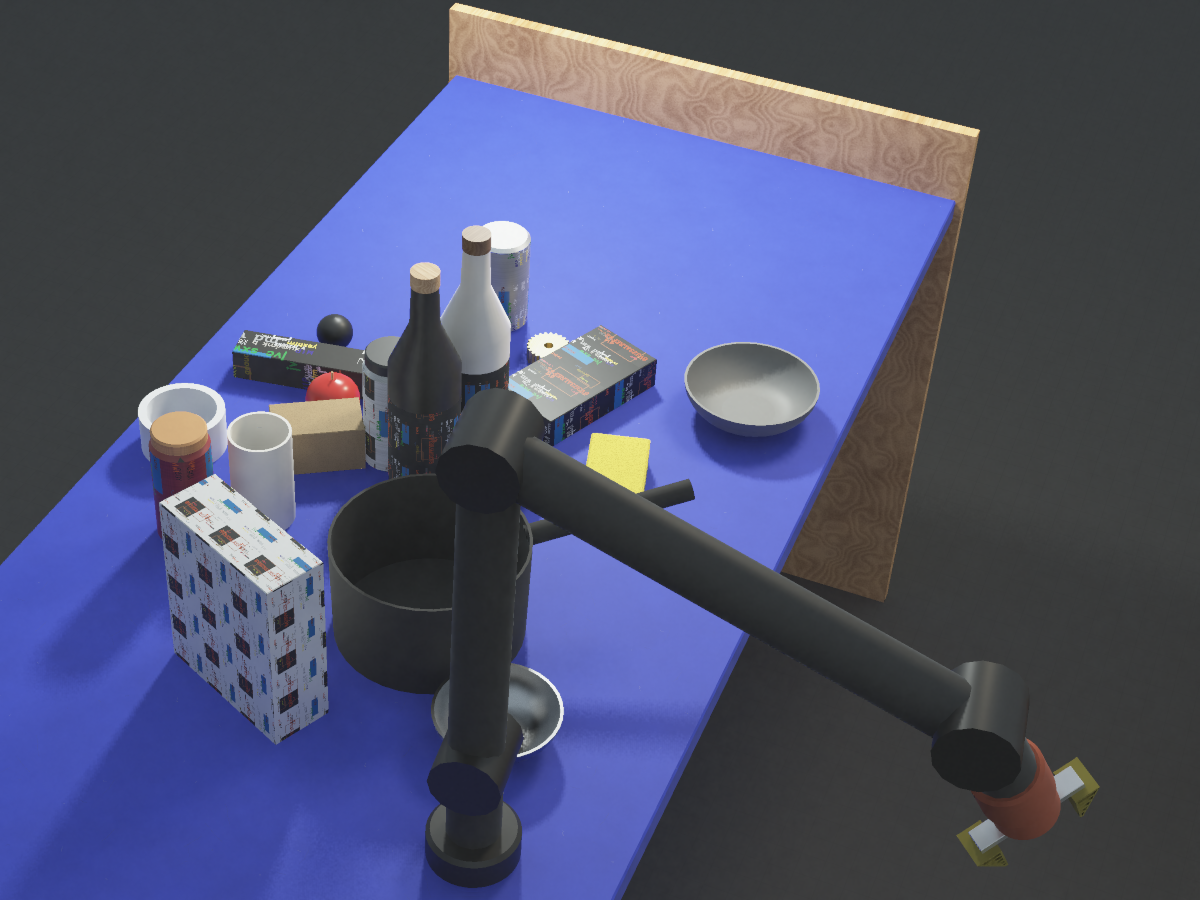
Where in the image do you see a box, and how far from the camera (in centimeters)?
[325, 434], 224.9 centimeters

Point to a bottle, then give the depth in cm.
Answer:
(422, 382), 210.7 cm

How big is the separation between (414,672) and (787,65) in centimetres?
279.5

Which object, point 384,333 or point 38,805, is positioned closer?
point 38,805

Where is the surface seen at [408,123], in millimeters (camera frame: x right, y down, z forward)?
(-390, -666, 4264)

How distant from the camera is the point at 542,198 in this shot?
2.73 meters

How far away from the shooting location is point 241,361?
238.5cm

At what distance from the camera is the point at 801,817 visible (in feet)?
9.53

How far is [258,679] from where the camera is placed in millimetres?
1939

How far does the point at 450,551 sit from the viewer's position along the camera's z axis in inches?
85.55

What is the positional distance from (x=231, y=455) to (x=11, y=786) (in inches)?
16.25

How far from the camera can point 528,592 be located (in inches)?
81.36

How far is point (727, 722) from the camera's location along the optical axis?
119.43 inches

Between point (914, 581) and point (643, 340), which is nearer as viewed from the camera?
point (643, 340)

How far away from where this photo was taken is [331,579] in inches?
79.89

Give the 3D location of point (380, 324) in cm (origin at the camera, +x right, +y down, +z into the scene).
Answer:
(-26.2, -15.0, 249.7)

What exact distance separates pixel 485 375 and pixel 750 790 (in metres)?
0.99

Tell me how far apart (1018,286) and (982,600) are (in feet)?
2.91
